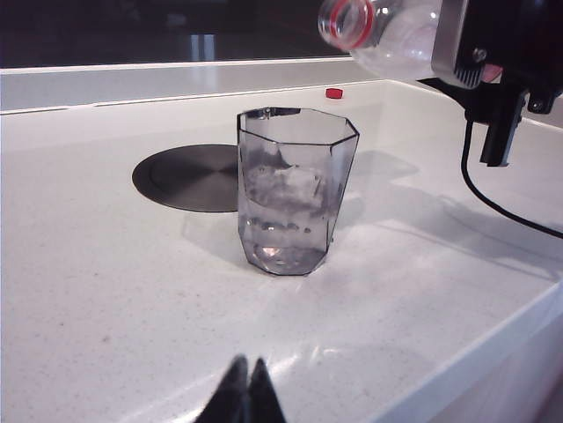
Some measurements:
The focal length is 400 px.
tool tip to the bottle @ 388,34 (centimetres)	23.1
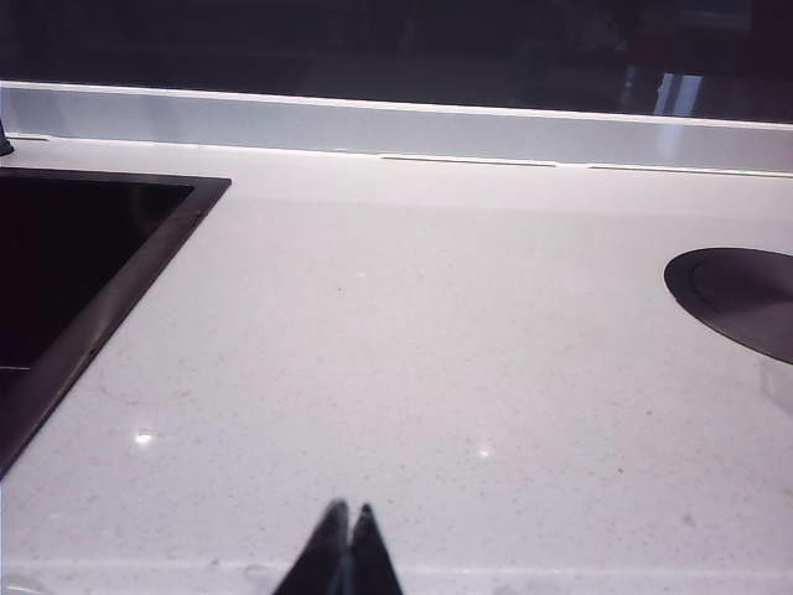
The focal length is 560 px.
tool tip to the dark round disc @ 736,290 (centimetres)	37.5
